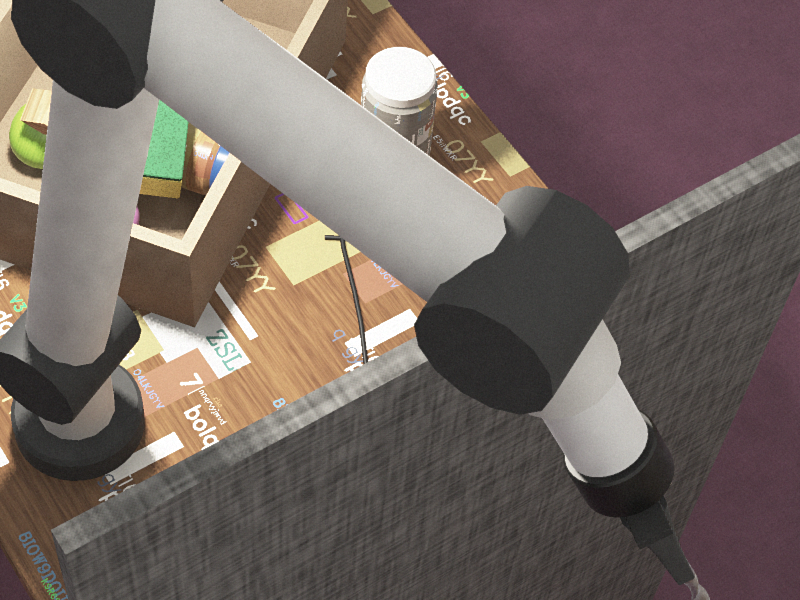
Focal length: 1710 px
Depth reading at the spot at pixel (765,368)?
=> Estimated at 2.39 meters.
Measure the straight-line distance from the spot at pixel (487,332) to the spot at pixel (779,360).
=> Approximately 1.53 meters.
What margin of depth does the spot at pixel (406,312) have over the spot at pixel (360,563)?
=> I'd say 0.30 meters.
